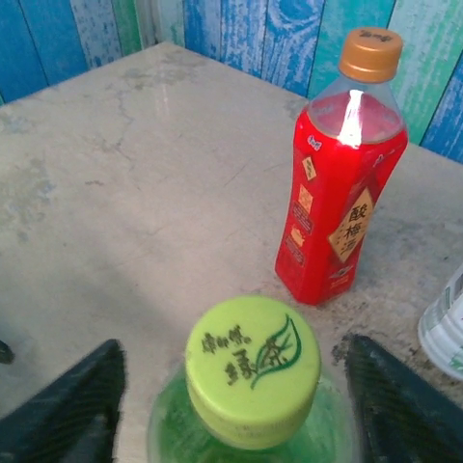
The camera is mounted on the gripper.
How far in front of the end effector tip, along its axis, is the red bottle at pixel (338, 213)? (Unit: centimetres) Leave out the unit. 15.8
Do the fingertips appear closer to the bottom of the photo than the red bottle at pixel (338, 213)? yep
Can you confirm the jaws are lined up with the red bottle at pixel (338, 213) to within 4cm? nope
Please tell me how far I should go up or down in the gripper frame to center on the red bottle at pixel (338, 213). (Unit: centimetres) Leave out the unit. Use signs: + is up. -3.4
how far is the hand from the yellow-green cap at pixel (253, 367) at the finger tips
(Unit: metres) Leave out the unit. 0.016
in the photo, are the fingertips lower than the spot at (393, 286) yep
